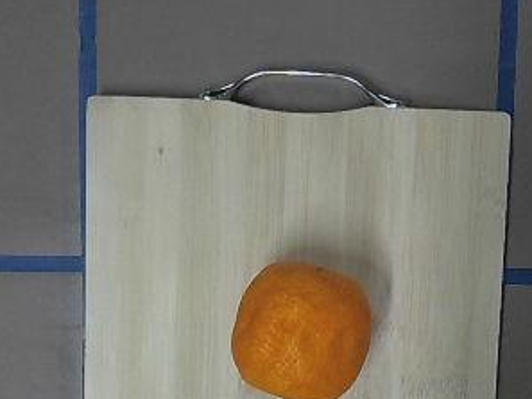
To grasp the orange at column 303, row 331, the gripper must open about 70 mm.
